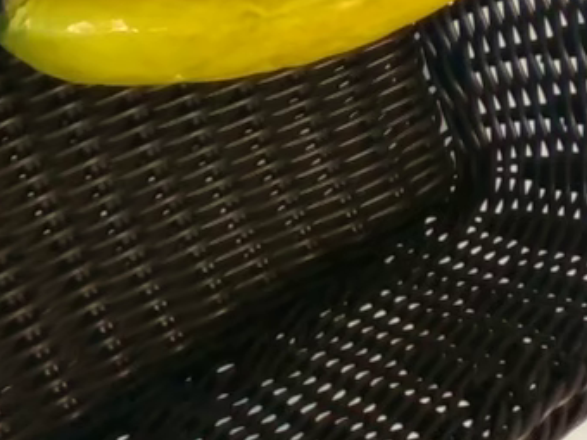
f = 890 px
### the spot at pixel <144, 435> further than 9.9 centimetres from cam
yes

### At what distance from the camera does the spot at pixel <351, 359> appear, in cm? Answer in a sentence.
It's 22.9 centimetres away.

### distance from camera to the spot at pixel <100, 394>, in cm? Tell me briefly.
21.6 centimetres, roughly.

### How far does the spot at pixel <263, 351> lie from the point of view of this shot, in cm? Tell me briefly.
23.2 centimetres or so.

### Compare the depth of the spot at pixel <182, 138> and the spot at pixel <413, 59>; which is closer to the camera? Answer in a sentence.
The spot at pixel <182, 138> sits closer.

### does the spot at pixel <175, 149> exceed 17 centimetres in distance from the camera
yes

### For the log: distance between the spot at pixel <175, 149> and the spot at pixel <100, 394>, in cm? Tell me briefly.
Somewhere around 6.4 centimetres.

